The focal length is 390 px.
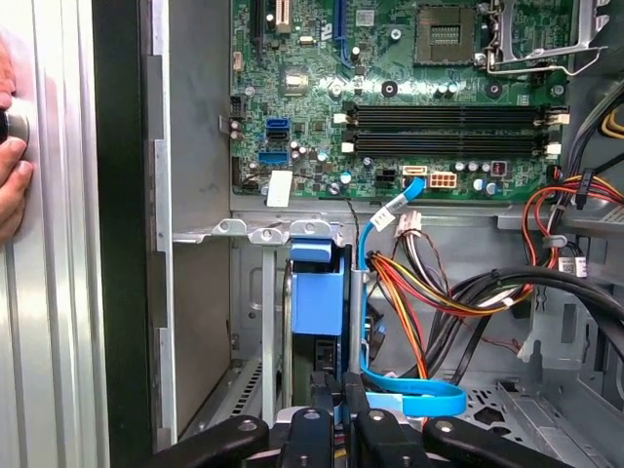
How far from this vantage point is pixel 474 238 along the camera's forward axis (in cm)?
30.3

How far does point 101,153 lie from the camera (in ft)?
0.483

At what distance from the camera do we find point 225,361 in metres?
0.304

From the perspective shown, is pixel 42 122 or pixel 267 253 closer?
pixel 267 253

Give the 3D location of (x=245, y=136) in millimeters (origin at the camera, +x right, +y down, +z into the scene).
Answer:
(-52, -79, 299)

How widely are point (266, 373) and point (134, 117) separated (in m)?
0.119

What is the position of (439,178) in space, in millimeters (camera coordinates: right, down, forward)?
(94, -44, 284)

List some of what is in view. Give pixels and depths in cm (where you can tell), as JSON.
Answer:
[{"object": "blue SATA cable", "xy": [404, 396]}, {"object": "blue-railed disk", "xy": [320, 301], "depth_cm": 16.2}, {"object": "motherboard", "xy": [409, 97], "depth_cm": 28.6}]

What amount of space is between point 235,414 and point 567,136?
0.994 feet

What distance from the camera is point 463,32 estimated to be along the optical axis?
0.277m

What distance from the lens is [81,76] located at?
1.074 feet

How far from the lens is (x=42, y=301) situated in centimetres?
35.0

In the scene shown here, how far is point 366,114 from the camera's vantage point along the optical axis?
28.4 centimetres

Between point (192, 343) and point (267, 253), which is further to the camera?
point (192, 343)

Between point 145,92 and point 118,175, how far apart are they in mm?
34

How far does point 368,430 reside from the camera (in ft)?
0.337

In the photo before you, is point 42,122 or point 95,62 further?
point 42,122

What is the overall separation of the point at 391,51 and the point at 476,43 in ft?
0.200
